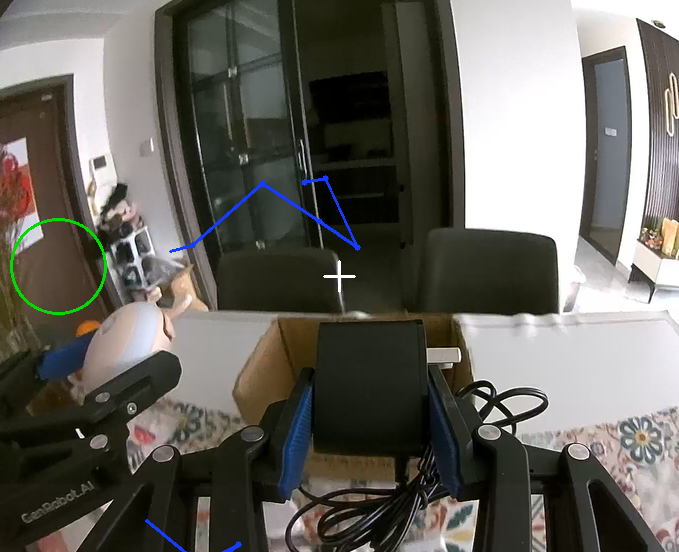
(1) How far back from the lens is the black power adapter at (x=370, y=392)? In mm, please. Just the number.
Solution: 101
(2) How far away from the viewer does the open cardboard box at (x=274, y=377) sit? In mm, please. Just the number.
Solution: 381
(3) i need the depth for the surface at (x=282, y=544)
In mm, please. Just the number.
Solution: 236
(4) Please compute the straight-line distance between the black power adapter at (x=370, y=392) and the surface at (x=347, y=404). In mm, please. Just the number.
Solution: 9
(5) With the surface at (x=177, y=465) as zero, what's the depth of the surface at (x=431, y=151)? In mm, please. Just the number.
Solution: 1343
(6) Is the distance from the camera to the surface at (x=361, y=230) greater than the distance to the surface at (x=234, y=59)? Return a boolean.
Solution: true
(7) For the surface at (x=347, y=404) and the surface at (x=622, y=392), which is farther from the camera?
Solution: surface at (x=622, y=392)
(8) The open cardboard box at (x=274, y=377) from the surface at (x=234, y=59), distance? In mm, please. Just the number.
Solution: 1656
